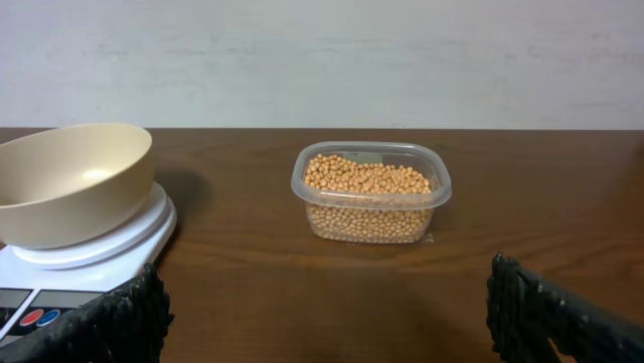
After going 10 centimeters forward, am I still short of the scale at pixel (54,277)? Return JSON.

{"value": true}

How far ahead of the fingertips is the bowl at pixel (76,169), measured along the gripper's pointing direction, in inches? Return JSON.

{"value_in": 10.9}

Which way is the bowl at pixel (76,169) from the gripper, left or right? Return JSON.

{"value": "left"}

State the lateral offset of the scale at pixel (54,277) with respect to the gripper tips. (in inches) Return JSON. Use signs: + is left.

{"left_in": 9.3}

